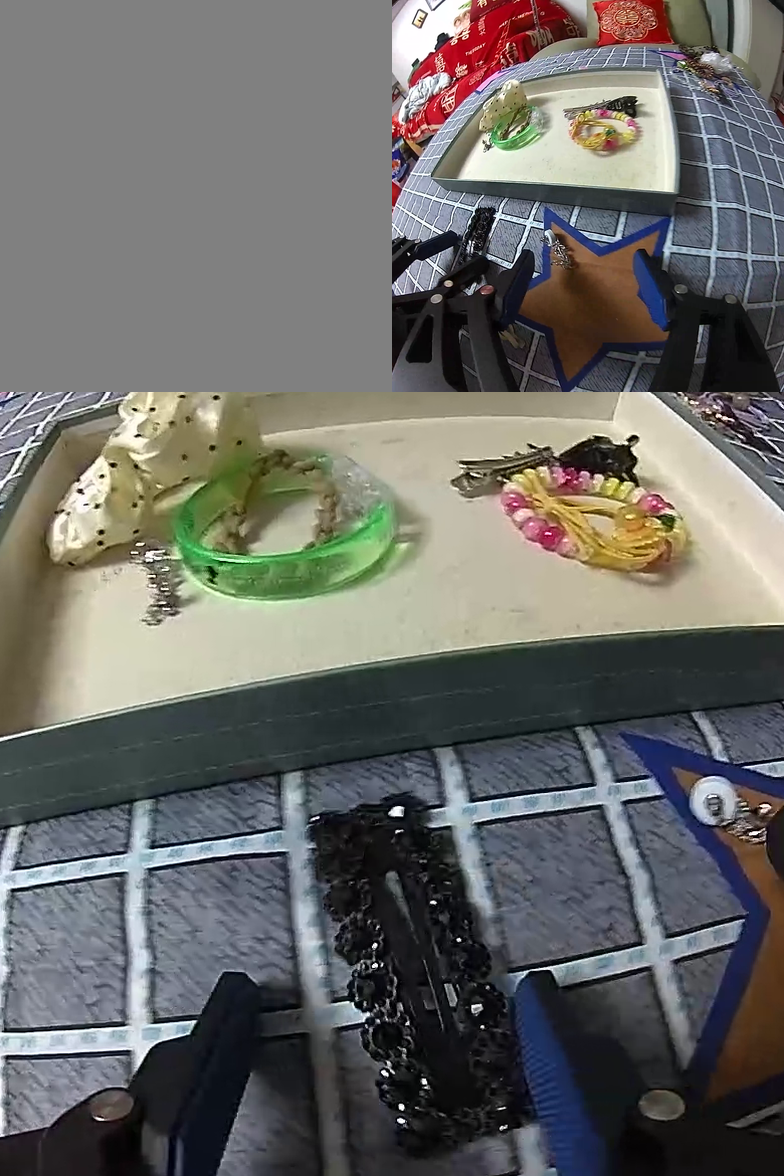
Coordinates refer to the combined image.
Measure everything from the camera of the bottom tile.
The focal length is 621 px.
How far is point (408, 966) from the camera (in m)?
0.127
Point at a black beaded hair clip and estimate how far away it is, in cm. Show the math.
Pixel: (415, 975)
Edges: (346, 993), (489, 949)
Size in pixels = √((489 - 346)² + (993 - 949)²) = 150 px
Actual size ≈ 3.2 cm
Depth = focal length · actual size / size in pixels = 621 · 3.2 / 150 = 13.2 cm
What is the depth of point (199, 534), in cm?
19.0
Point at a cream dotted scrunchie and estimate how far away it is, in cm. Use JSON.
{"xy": [159, 452], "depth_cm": 16.6}
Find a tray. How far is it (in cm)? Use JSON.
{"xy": [380, 734], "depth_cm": 14.7}
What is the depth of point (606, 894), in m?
0.137
